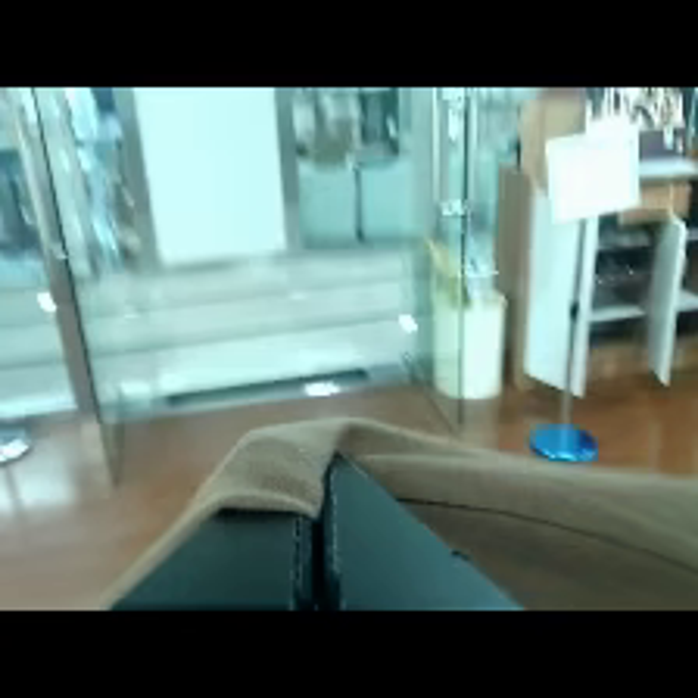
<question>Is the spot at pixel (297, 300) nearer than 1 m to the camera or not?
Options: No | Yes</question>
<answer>No</answer>
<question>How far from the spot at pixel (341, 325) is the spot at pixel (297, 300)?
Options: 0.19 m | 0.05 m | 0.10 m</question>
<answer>0.19 m</answer>
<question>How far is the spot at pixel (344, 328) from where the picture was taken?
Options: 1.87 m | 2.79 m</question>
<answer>2.79 m</answer>
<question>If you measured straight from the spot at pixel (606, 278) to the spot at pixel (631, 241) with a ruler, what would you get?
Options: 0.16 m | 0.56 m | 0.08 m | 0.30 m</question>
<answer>0.16 m</answer>
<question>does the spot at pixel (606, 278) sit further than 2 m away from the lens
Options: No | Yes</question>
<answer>Yes</answer>
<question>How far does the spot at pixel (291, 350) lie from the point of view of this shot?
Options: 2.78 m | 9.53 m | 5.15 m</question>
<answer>2.78 m</answer>
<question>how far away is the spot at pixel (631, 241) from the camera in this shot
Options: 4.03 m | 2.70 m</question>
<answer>2.70 m</answer>
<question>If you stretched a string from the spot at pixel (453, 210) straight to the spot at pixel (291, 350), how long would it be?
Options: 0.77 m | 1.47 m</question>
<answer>0.77 m</answer>
